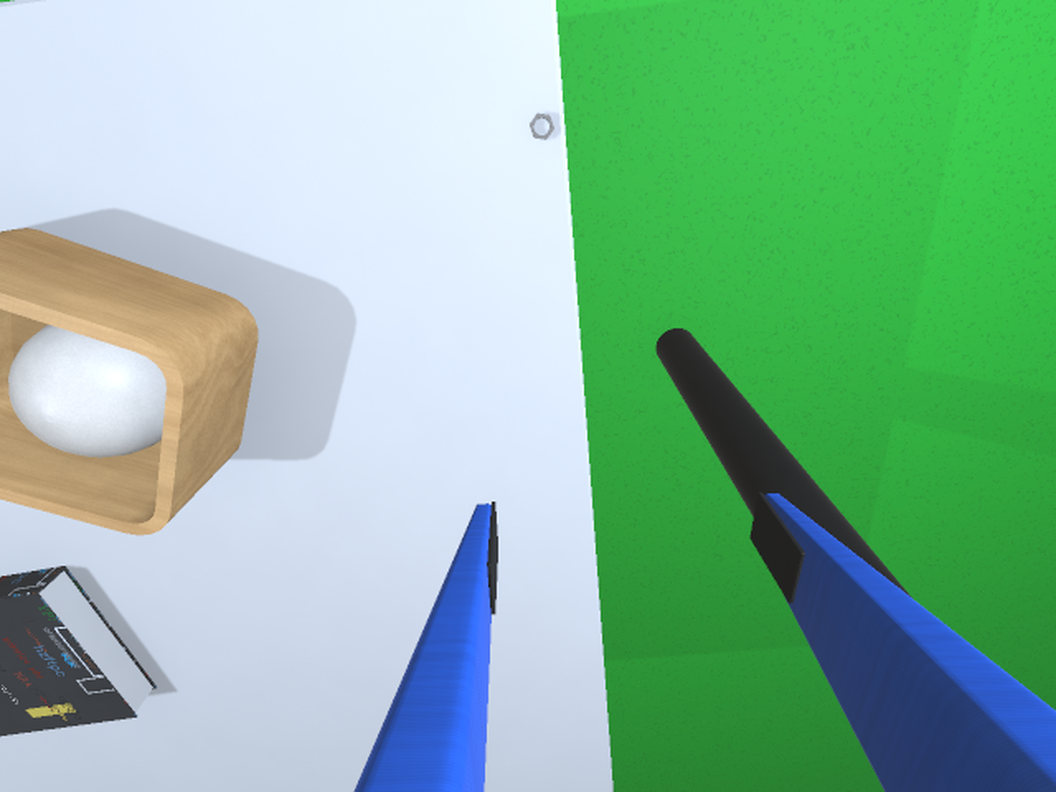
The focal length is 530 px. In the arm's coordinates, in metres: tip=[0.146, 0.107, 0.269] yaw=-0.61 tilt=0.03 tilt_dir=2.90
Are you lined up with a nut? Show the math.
Nut: pixel (550, 122)
Going straight down, the gripper lands at: (565, 280)
Offset right in the picture ≈ -0.007 m
Offset up in the picture ≈ 0.068 m
Picture right, in the arm's axes = (cos(yaw), sin(yaw)) = (cos(-0.61), sin(-0.61)) = (0.820, -0.573)
Picture up, in the arm's axes = (-sin(yaw), cos(yaw)) = (0.573, 0.820)
Move = offset right × picture right + offset up × picture up = -0.007 × (0.820, -0.573) + 0.068 × (0.573, 0.820) = (0.033, 0.060) m
Goal = tip + move = (0.146, 0.107) + (0.033, 0.060) = (0.179, 0.167) m
Distance to move = √(0.033² + 0.060²) = 0.068 m
Lined up (within 0.02 m)? 0.068 ≥ 0.02, so no
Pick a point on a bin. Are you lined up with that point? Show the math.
Bin: pixel (150, 324)
Going straight down, the gripper lands at: (565, 280)
Offset right in the picture ≈ -0.173 m
Offset up in the picture ≈ -0.002 m
Picture right, in the arm's axes = (cos(yaw), sin(yaw)) = (cos(-0.61), sin(-0.61)) = (0.820, -0.573)
Picture up, in the arm's axes = (-sin(yaw), cos(yaw)) = (0.573, 0.820)
Move = offset right × picture right + offset up × picture up = -0.173 × (0.820, -0.573) + (-0.002) × (0.573, 0.820) = (-0.143, 0.097) m
Goal = tip + move = (0.146, 0.107) + (-0.143, 0.097) = (0.003, 0.204) m
Distance to move = √((-0.143)² + 0.097²) = 0.173 m
Lined up (within 0.02 m)? 0.173 ≥ 0.02, so no
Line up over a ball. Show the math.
Ball: pixel (86, 395)
Going straight down, the gripper lands at: (565, 280)
Offset right in the picture ≈ -0.200 m
Offset up in the picture ≈ -0.026 m
Picture right, in the arm's axes = (cos(yaw), sin(yaw)) = (cos(-0.61), sin(-0.61)) = (0.820, -0.573)
Picture up, in the arm's axes = (-sin(yaw), cos(yaw)) = (0.573, 0.820)
Move = offset right × picture right + offset up × picture up = -0.200 × (0.820, -0.573) + (-0.026) × (0.573, 0.820) = (-0.179, 0.093) m
Goal = tip + move = (0.146, 0.107) + (-0.179, 0.093) = (-0.033, 0.200) m
Distance to move = √((-0.179)² + 0.093²) = 0.202 m
Already lined up (within 0.02 m)? 0.202 ≥ 0.02, so no
